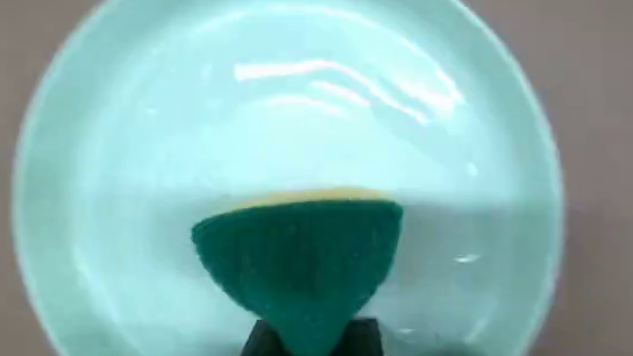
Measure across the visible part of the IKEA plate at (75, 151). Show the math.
True size ~ 18.5 cm
Edges: (13, 173), (558, 168)
Size in the image = sqrt((558 - 13)**2 + (173 - 168)**2) = 545 px
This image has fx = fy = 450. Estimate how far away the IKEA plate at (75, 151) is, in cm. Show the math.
Depth = focal length * true size / size in the image = 450 * 18.5 / 545 = 15.3 cm
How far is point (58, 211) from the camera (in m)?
0.162
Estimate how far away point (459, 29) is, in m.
0.145
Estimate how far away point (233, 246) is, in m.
0.132
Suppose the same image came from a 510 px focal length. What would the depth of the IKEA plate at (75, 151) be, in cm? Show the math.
Depth = focal length * true size / size in the image = 510 * 18.5 / 545 = 17.3 cm
